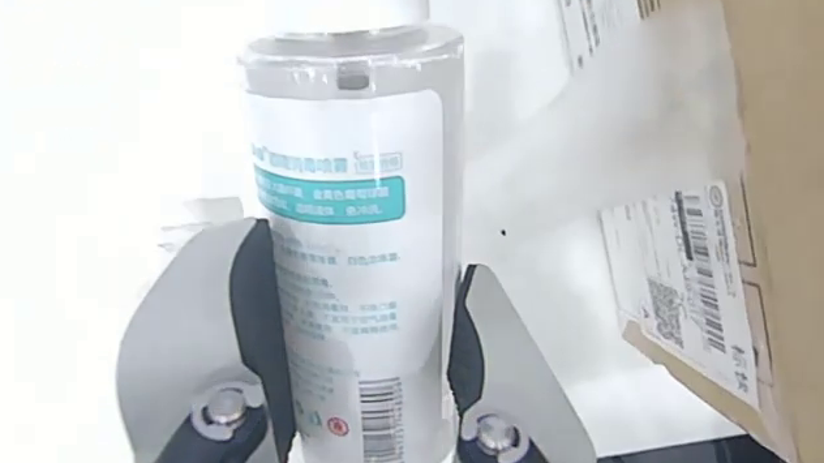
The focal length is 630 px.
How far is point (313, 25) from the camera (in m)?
0.097
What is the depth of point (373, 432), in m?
0.128
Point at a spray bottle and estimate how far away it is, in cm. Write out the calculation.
Position in the image: (357, 89)
Edges: (247, 80), (462, 80)
Span in pixels = 462 - 247 = 215 px
Physical span ~ 3.5 cm
Distance = focal length * physical span / span in pixels = 630 * 3.5 / 215 = 10.3 cm
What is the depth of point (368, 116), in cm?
9.8
